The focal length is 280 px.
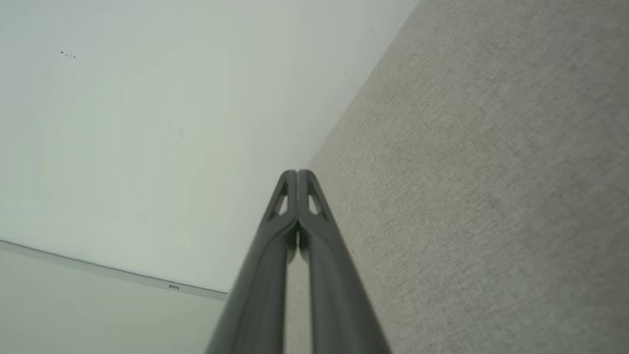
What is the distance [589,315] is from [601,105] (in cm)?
9.4

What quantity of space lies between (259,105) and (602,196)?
0.56 m

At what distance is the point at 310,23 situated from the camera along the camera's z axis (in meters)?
0.51

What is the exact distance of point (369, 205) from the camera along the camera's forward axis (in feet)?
0.89

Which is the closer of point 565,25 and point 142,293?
point 565,25

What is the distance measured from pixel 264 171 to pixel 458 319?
1.956ft

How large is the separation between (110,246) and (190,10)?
2.659 feet

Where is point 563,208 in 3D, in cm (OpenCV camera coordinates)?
(11.7, 1.5, 13.7)

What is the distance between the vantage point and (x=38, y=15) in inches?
18.70

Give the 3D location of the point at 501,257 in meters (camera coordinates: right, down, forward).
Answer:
(0.098, 0.042, 0.155)

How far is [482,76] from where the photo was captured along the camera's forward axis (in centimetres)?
20.2

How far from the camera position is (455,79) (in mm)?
225

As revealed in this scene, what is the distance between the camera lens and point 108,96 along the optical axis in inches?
22.62

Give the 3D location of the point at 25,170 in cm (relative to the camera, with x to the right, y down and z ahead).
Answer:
(-78.4, -1.5, 68.9)

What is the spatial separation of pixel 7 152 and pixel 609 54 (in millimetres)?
1032

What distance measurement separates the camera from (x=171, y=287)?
1059mm

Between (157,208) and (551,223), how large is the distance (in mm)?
858

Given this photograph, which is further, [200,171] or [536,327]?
[200,171]

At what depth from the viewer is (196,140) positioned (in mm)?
648

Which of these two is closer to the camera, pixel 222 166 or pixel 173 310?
pixel 222 166

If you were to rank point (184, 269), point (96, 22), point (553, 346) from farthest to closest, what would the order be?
point (184, 269)
point (96, 22)
point (553, 346)

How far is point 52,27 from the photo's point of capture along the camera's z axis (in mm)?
489

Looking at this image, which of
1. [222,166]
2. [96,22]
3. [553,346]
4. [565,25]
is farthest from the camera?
[222,166]
